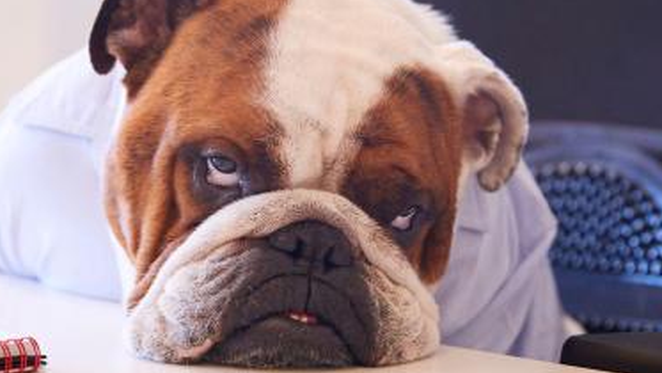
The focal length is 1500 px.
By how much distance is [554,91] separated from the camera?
146 cm

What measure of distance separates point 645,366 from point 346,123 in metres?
0.24

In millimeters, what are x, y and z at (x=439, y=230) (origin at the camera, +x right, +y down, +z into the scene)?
(73, 30, 1029)

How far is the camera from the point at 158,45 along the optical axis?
1.04 meters

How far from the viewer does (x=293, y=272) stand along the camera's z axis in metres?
0.95

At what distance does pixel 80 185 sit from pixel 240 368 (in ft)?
0.86

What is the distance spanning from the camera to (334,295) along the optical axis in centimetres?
96

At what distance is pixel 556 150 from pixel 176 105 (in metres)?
0.53

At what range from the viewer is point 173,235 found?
1002 mm

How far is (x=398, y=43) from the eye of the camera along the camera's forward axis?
1.04 m

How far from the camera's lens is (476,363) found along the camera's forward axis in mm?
1013

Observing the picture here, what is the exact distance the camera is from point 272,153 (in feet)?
3.18

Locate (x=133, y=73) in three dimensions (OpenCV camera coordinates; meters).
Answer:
(-0.14, -0.08, 1.04)

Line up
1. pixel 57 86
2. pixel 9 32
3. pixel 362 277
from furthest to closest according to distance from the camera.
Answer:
pixel 9 32 → pixel 57 86 → pixel 362 277

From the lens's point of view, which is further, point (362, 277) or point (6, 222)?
point (6, 222)

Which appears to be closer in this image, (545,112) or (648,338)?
(648,338)

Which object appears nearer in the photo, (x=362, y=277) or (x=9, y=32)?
(x=362, y=277)

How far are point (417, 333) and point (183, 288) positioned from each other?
0.52ft

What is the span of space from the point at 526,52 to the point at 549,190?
0.46 feet

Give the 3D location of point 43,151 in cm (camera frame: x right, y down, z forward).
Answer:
(-22, -3, 116)

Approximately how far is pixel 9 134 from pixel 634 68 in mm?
585

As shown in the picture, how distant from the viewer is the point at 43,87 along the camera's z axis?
1195 mm

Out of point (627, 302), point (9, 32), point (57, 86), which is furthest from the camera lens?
point (9, 32)
